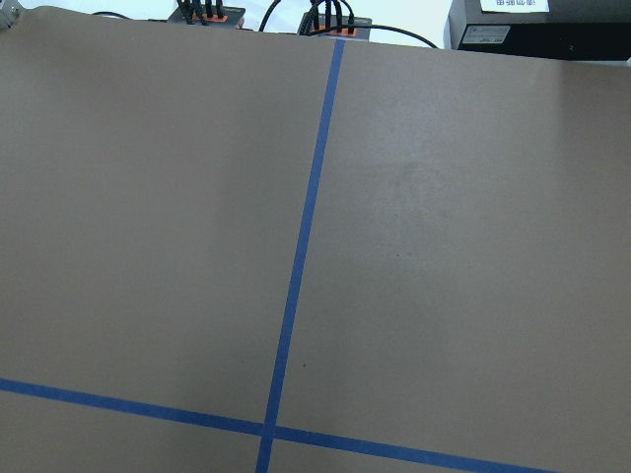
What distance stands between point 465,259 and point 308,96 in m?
0.23

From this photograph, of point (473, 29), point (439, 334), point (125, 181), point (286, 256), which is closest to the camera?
point (439, 334)

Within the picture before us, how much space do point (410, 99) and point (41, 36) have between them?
0.42 meters

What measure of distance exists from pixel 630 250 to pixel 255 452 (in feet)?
1.24

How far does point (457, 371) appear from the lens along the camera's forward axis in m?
0.39

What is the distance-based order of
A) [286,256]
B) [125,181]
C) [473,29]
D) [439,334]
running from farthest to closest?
[473,29] > [125,181] > [286,256] > [439,334]

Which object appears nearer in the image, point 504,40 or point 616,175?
point 616,175

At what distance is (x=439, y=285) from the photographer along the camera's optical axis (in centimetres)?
41.3

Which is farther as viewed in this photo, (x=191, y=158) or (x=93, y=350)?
(x=191, y=158)

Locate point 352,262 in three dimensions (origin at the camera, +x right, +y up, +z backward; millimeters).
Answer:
(34, -26, -422)

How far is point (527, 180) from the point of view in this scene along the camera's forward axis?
43.9 cm

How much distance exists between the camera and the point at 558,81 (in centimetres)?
46.9

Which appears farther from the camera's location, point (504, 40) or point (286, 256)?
point (504, 40)

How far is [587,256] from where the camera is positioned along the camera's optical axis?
16.35 inches

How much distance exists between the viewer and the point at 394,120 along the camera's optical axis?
464 mm

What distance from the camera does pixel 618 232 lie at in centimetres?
42.1

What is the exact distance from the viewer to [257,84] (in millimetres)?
482

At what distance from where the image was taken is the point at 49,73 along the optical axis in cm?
49.7

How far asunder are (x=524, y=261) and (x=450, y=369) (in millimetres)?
121

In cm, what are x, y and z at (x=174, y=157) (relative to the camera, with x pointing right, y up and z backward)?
(-14.4, 7.9, -46.1)

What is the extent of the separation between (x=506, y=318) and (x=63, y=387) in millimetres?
395

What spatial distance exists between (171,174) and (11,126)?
18.7 cm

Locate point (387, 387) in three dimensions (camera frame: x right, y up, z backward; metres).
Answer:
(0.062, -0.131, -0.389)
